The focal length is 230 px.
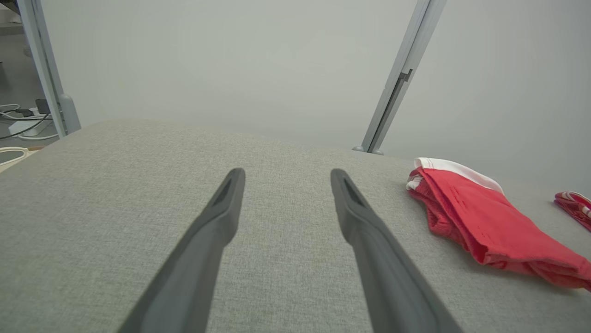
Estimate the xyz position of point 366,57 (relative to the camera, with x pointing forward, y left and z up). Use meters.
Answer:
(0.616, -0.196, 0.278)

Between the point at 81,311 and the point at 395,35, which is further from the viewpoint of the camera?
the point at 395,35

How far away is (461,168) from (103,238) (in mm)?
428

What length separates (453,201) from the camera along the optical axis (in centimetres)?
25.6

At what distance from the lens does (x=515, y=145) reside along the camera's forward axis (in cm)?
73.4

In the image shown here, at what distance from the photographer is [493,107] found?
0.671 meters

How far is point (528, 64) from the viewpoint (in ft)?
1.971

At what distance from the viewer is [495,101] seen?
66.2 centimetres

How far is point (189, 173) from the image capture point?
29.3 cm

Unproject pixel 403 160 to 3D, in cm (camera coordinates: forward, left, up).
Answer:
(44.9, -21.7, -0.2)

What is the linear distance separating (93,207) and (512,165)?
3.682ft

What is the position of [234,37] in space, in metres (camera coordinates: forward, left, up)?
(0.603, 0.162, 0.327)

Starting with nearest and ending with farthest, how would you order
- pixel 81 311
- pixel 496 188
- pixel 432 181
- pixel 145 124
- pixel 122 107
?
1. pixel 81 311
2. pixel 432 181
3. pixel 496 188
4. pixel 145 124
5. pixel 122 107

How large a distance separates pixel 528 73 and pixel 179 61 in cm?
99.9

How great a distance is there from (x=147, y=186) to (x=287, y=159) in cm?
19.4

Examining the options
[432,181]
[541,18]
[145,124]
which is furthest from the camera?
[541,18]

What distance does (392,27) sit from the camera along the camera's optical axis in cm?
57.6

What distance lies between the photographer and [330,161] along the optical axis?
38.3 centimetres

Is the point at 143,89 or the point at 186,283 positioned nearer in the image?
the point at 186,283

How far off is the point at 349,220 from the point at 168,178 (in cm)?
26.4

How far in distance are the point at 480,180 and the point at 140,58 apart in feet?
2.768

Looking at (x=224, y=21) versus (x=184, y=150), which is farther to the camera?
(x=224, y=21)

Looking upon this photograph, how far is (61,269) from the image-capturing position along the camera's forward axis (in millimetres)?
168
